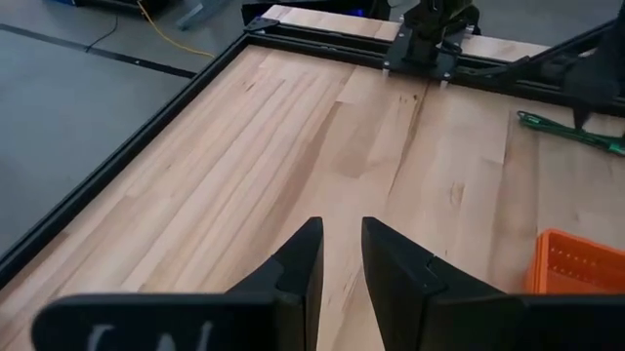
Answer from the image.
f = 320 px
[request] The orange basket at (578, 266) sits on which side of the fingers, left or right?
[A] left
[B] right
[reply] [B] right
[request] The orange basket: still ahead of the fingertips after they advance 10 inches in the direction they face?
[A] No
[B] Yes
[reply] [A] No
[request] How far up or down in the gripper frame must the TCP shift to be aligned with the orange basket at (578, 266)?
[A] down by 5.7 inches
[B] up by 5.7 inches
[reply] [A] down by 5.7 inches
